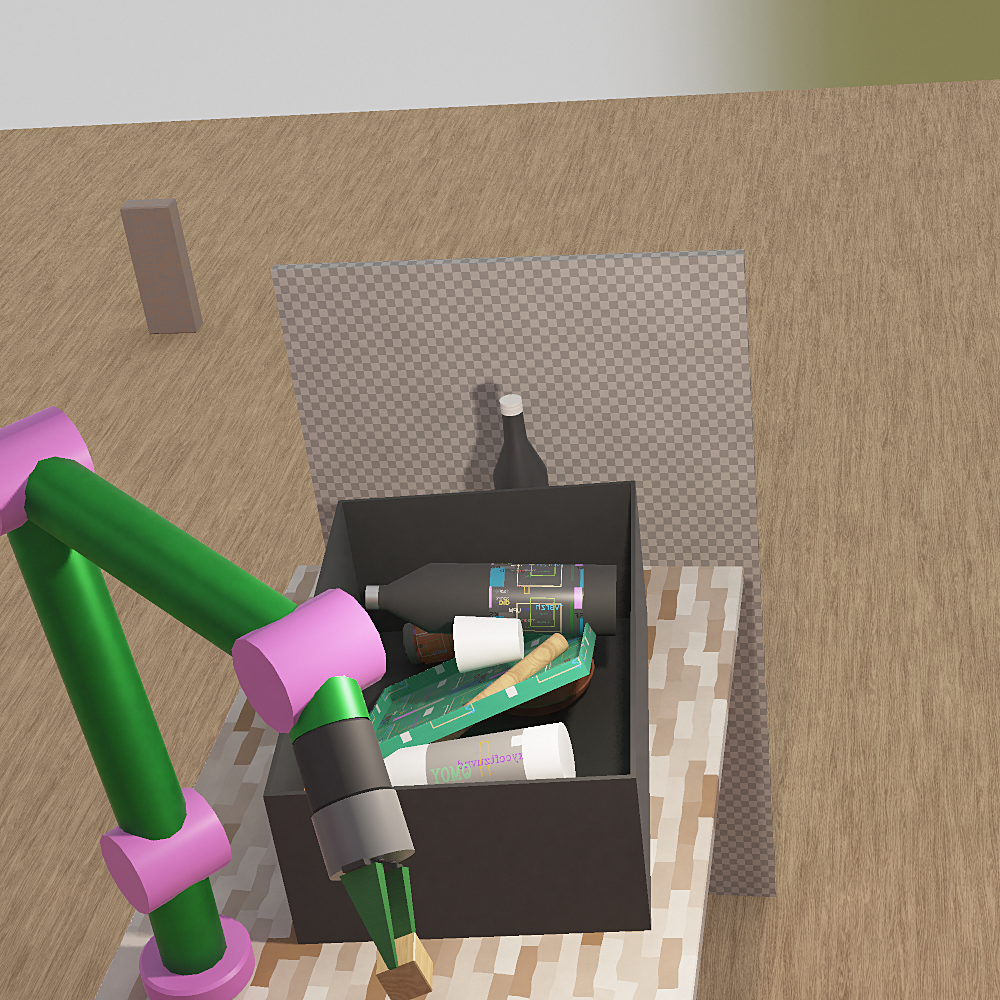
Depth reading at the bottle at <504, 596>?
1: 2.26 metres
2: 1.43 metres
=> 1
Can you tell if the cup at <486, 642> is more than 1.3 metres away from the camera?
1: Yes
2: No
=> 1
Q: distance between the cup at <486, 642> and the bottle at <504, 596>?
1: 0.08 metres
2: 0.04 metres
=> 1
Depth-wise, which is further back, pixel <566, 545> or the block at <407, 971>?
1: pixel <566, 545>
2: the block at <407, 971>
=> 1
Distance of pixel <363, 439> from the lens?
1: 2.83 metres
2: 1.44 metres
=> 1
